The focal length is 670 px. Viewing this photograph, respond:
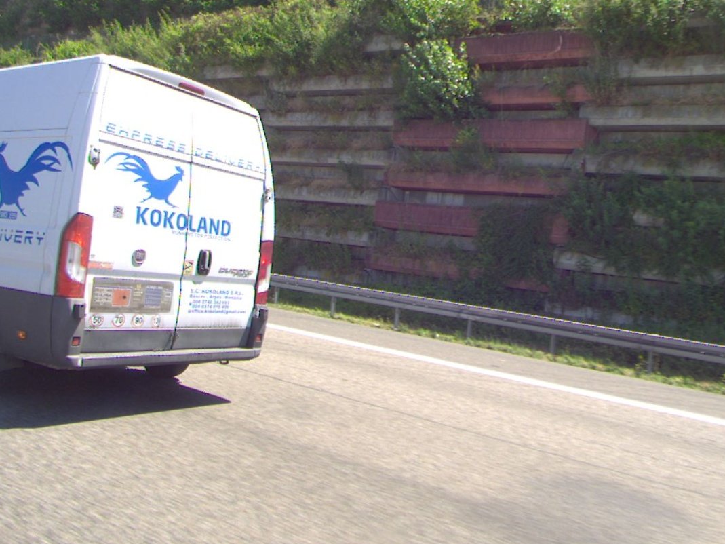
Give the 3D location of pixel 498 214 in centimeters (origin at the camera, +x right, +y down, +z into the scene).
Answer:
(369, -151, 1774)

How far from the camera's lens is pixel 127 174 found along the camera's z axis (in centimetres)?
478

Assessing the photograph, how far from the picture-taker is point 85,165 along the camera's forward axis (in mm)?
5071

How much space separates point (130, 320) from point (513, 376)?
22.6ft

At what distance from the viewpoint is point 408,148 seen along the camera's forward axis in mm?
19608

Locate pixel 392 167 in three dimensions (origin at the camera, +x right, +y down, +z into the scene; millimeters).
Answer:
(962, -3083, 20449)

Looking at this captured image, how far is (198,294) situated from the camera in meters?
4.56

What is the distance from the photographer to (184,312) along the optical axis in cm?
456

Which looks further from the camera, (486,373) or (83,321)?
(486,373)

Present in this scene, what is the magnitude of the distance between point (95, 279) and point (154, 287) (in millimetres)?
627

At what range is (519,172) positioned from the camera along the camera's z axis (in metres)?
17.7

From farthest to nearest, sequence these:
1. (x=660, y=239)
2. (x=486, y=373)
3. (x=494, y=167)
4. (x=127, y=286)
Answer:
(x=494, y=167)
(x=660, y=239)
(x=486, y=373)
(x=127, y=286)

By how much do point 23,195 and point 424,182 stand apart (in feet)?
49.1

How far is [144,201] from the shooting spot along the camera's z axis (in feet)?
15.1

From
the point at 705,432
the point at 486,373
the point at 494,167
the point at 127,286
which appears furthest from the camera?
the point at 494,167

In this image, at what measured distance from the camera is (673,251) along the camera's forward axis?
14764 mm

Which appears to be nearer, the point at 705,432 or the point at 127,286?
the point at 127,286

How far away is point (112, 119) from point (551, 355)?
1038cm

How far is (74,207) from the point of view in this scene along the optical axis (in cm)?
509

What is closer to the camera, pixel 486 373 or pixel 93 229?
pixel 93 229

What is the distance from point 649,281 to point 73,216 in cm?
1412

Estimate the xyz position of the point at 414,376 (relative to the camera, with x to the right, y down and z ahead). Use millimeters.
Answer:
(721, 1378, 9175)

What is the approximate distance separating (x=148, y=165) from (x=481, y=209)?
47.0 feet
